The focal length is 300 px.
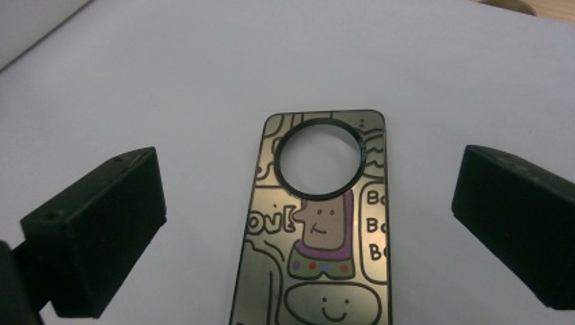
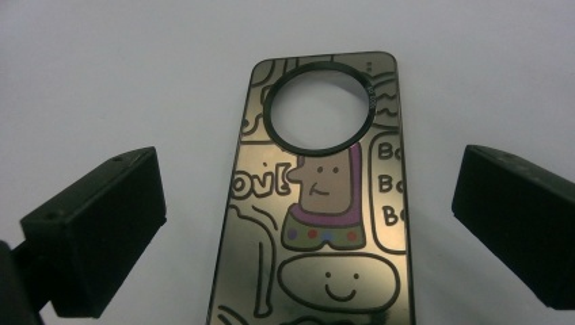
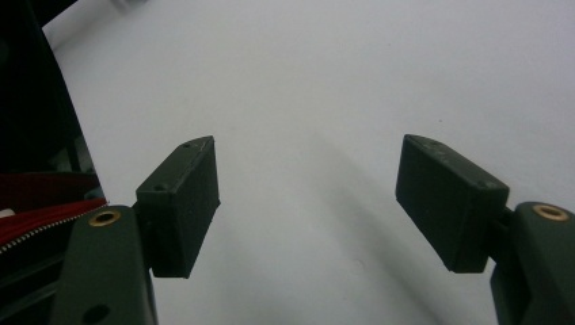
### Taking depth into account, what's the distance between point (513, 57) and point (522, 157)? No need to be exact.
65 millimeters

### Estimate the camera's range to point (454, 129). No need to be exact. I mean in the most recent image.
153 millimeters

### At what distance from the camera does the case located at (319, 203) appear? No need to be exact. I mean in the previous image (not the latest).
127 millimeters

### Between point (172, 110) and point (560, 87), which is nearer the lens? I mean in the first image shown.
Point (560, 87)

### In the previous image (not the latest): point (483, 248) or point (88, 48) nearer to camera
Point (483, 248)

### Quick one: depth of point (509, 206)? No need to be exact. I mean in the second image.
72 millimeters

